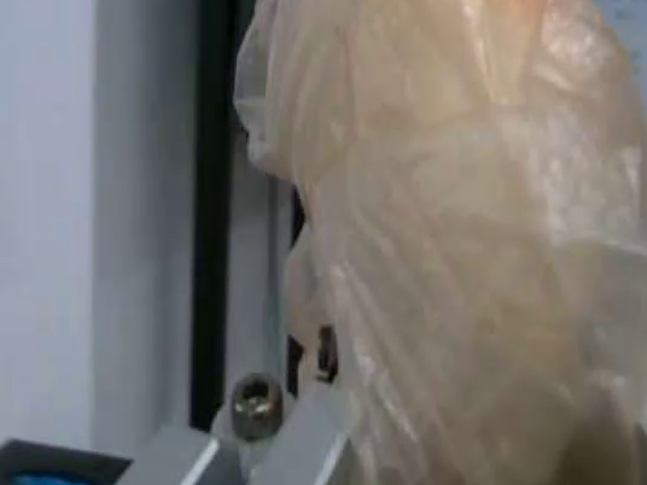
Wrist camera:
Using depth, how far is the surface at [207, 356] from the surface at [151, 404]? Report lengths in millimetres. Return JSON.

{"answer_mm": 116}

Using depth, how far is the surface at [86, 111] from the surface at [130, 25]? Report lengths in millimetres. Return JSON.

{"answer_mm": 117}

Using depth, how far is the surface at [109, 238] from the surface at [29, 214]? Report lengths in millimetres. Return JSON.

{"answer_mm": 91}

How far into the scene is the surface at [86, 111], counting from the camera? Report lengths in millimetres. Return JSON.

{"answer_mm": 723}

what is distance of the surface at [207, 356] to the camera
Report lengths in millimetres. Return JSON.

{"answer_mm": 860}

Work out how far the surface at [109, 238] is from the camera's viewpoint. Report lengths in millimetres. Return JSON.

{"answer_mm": 779}

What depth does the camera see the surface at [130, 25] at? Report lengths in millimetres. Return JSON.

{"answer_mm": 785}

